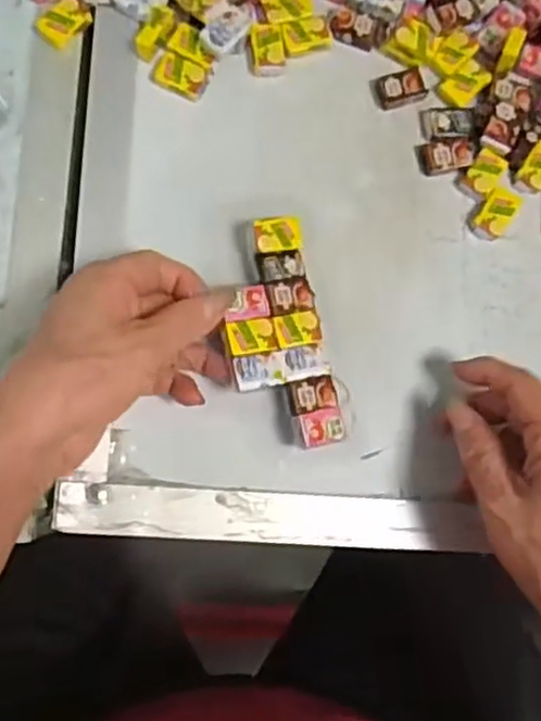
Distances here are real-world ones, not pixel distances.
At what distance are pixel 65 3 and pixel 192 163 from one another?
0.109m

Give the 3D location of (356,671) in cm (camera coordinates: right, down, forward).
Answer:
(6.3, 22.8, 54.6)

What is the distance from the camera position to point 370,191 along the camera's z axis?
407 mm

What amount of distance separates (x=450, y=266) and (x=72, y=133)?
0.705 feet

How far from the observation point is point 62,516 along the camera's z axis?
0.358m

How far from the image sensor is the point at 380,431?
0.385 meters

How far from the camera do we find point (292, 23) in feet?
1.348

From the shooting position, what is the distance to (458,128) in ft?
1.354

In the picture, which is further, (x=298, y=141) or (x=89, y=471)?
(x=298, y=141)

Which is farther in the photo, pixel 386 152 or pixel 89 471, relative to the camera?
pixel 386 152

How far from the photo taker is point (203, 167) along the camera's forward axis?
40.2 cm

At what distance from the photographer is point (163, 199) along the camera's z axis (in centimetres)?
39.7

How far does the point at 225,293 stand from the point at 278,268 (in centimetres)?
3.5

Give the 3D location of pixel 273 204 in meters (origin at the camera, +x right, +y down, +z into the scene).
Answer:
(0.001, -0.083, 0.399)

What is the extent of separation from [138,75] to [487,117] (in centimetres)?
19.1

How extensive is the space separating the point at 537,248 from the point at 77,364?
26.1 centimetres

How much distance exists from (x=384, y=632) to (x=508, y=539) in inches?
10.51

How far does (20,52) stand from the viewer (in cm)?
40.7

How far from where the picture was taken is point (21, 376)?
29.5cm

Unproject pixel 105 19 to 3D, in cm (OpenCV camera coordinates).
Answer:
(-8.9, -18.5, 40.9)
